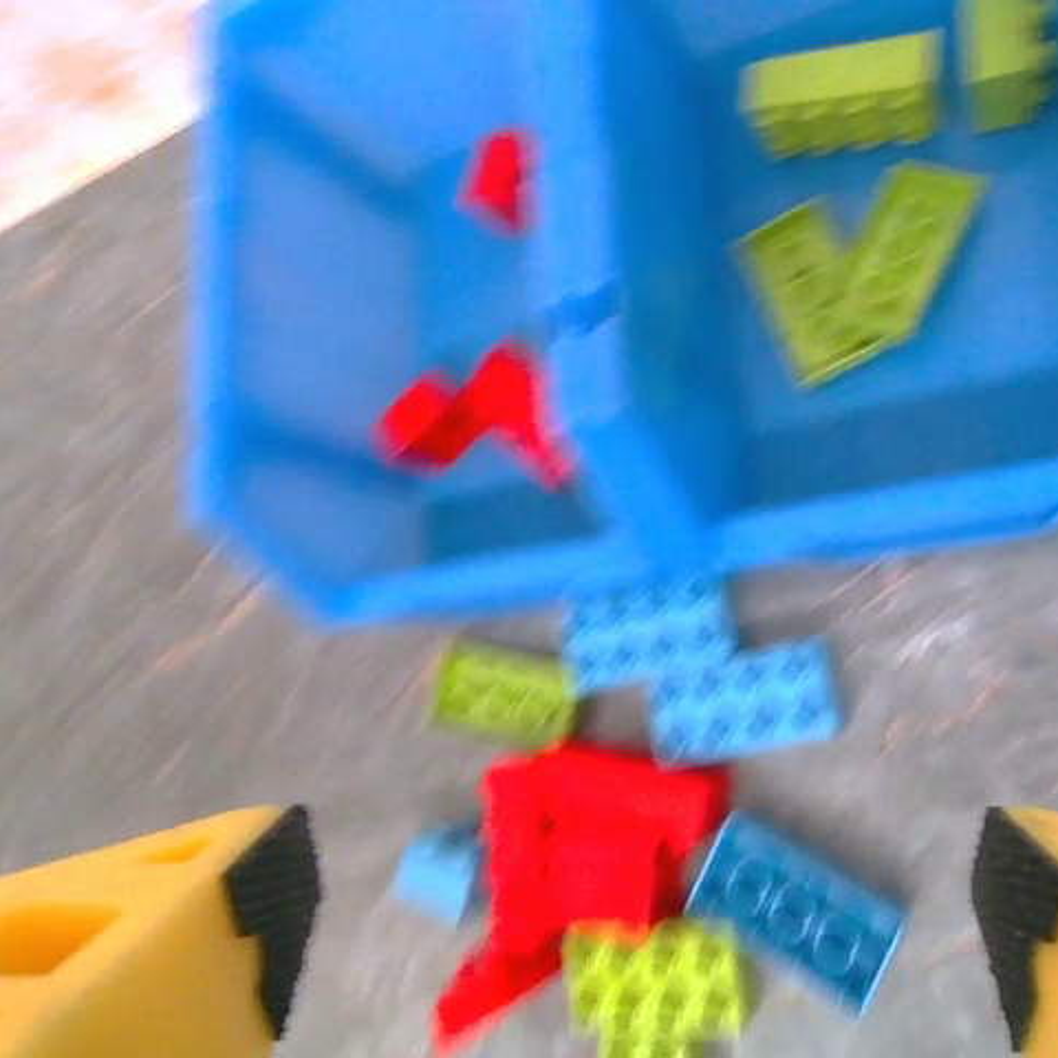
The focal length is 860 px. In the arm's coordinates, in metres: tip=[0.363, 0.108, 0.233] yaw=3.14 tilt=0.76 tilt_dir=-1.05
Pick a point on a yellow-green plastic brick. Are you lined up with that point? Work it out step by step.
Yellow-green plastic brick: at (508, 695)
Spot straight below the gripper: (924, 734)
Gap right in the image ≈ -0.157 m
Gap up in the image ≈ 0.012 m
Image right, in the arm's axes = (cos(yaw), sin(yaw)) = (cos(3.14), sin(3.14)) = (-1.000, 0.002)
Image up, in the arm's axes = (-sin(yaw), cos(yaw)) = (-0.002, -1.000)
Move = gap right × image right + gap up × image up = -0.157 × (-1.000, 0.002) + 0.012 × (-0.002, -1.000) = (0.157, -0.012) m
New position = tip + move = (0.363, 0.108) + (0.157, -0.012) = (0.520, 0.096) m
Distance to move = √(0.157² + (-0.012)²) = 0.157 m
Lined up (within 0.02 m)? 0.157 ≥ 0.02, so no
